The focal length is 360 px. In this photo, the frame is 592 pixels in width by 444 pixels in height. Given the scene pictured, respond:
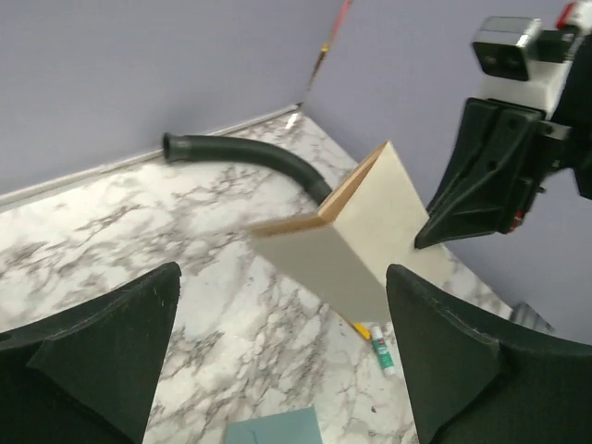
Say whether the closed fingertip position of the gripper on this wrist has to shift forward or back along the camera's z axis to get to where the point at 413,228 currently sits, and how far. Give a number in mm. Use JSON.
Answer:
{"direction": "forward", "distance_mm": 131}

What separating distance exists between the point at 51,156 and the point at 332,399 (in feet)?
1.817

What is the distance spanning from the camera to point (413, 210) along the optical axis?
0.273 m

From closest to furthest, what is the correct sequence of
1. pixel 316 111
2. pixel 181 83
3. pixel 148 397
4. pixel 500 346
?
pixel 500 346
pixel 148 397
pixel 181 83
pixel 316 111

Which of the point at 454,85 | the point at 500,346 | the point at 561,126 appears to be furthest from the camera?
the point at 454,85

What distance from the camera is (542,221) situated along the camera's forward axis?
29.49 inches

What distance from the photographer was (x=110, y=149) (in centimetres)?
61.1

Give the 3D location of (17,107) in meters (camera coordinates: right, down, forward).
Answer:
(-0.353, -0.149, 0.449)

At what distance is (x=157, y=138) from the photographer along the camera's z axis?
675mm

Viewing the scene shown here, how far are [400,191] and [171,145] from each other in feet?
1.668

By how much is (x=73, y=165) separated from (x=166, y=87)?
0.645ft

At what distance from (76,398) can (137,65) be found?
56.3cm

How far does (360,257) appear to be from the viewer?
24.6 centimetres

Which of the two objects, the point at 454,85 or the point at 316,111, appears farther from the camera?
the point at 316,111

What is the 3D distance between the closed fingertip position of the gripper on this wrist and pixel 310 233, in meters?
0.085

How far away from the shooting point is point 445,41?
28.38 inches

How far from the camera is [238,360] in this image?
51.6cm

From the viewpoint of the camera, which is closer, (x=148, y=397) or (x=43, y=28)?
(x=148, y=397)

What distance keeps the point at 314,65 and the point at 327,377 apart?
0.739m

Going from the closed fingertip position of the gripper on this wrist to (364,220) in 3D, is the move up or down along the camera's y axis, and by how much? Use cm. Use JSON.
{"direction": "up", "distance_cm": 2.3}

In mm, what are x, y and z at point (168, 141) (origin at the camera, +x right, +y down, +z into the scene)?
(-235, -152, 652)

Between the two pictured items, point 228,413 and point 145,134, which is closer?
point 228,413

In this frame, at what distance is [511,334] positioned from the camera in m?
0.078

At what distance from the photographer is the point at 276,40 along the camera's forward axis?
73.1cm

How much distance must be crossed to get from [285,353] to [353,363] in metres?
0.120

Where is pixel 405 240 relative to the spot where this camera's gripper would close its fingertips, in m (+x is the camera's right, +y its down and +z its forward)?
(0.088, -0.008, 0.129)

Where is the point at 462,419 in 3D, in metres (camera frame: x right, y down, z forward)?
(0.038, 0.044, 0.082)
